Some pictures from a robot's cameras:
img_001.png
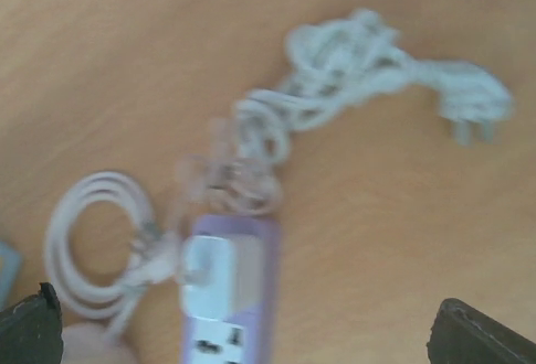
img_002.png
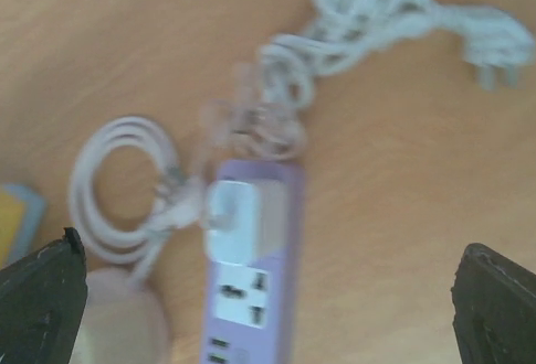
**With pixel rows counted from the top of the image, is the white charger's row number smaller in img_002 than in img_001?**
yes

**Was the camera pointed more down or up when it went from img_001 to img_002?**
down

